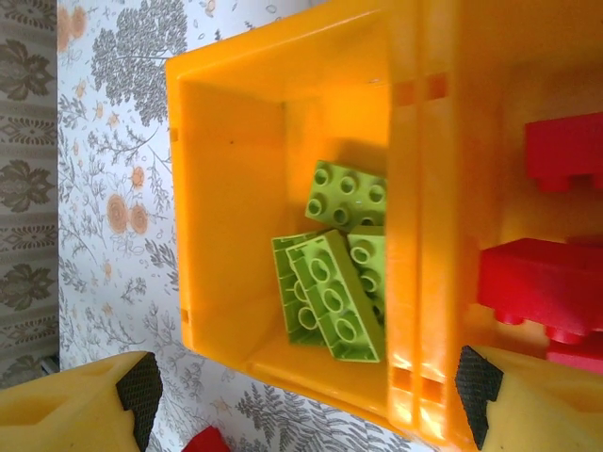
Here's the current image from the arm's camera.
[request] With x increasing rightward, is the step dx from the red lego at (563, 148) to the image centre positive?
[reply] No
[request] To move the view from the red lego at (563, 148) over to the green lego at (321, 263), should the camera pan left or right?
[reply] Left
